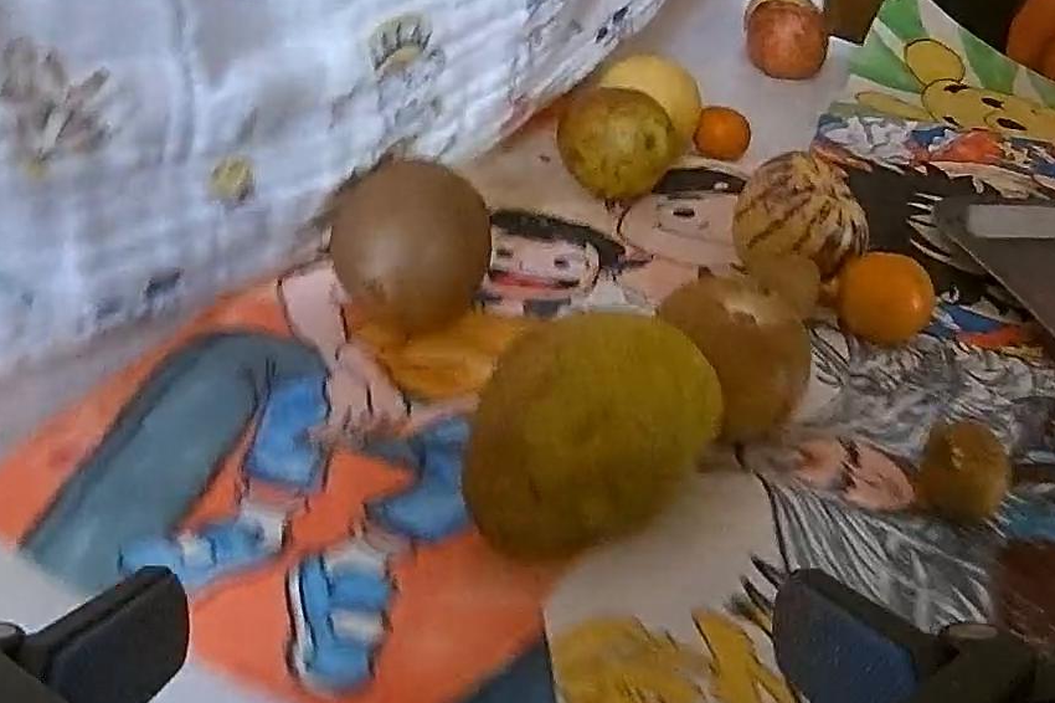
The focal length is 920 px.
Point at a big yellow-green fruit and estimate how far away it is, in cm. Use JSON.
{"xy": [592, 434], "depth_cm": 20.3}
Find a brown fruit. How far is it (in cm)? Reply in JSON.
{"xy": [736, 355], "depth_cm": 24.6}
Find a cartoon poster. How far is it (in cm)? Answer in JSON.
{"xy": [274, 483], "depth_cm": 23.6}
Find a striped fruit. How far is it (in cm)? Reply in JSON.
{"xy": [798, 224], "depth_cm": 32.3}
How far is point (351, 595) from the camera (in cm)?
20.4
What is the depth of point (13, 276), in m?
0.205
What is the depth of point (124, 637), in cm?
11.0
